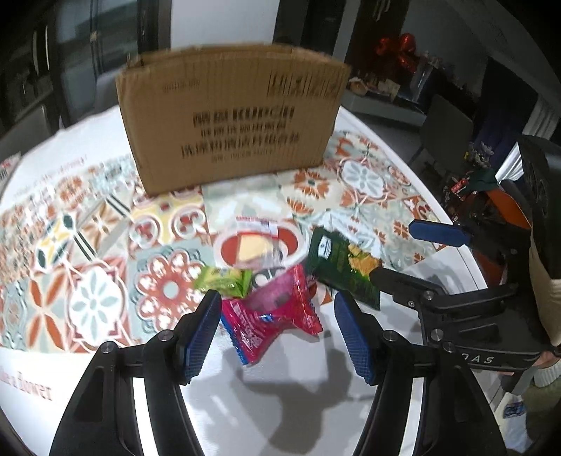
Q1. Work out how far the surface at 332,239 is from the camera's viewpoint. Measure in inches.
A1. About 7.5 in from the camera.

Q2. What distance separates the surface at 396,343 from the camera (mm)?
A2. Looks like 68 mm.

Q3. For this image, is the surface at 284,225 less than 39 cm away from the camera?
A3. yes

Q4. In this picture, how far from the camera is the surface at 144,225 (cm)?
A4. Roughly 20.3 cm from the viewpoint.

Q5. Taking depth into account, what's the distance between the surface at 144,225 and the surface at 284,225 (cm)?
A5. Just about 15.4 cm.

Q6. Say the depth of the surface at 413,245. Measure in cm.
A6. Depth: 24.2 cm.

